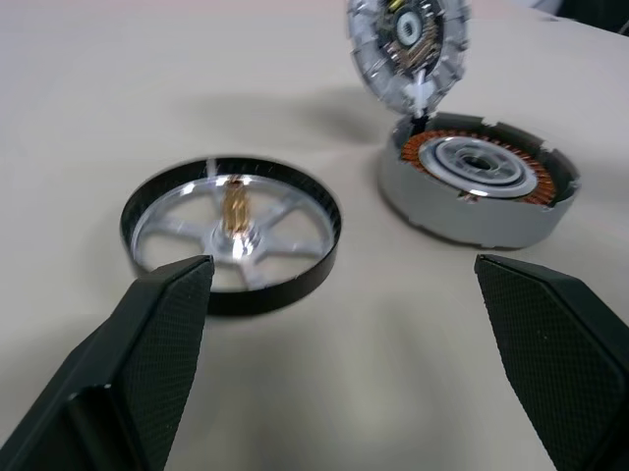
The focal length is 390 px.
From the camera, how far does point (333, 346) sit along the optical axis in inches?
5.30

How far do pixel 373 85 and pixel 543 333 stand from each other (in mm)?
160

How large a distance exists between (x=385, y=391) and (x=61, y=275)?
0.125 metres

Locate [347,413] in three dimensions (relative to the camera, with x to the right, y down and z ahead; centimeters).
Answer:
(1.0, 5.3, 11.7)

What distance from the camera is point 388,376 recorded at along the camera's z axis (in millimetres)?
128

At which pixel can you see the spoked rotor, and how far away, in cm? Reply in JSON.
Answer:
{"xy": [232, 233], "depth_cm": 15.8}

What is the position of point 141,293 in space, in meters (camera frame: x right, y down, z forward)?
(-0.032, 0.010, 0.073)

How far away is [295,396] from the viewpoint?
0.119 metres

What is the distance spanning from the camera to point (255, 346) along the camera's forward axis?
0.131m

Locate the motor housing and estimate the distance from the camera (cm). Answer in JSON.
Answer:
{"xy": [479, 187], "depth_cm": 17.9}

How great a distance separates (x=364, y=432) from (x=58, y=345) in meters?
0.100

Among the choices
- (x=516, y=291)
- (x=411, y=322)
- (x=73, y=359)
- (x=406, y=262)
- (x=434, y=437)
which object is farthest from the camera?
(x=406, y=262)

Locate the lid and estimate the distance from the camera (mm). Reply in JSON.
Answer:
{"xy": [407, 44], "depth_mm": 214}

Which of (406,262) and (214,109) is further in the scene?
(214,109)

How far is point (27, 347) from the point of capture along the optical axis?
12.2 cm

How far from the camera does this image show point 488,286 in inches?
3.79

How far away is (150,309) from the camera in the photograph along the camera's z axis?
0.068 metres

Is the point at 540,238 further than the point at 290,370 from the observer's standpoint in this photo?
Yes

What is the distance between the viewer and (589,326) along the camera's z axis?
6.5 cm

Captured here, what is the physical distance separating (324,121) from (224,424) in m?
0.211
